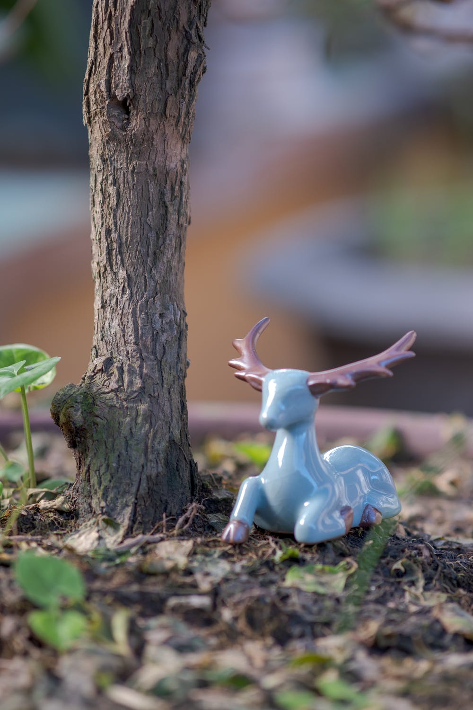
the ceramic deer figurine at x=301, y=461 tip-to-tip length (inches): 3.3
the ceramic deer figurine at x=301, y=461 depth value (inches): 16.3
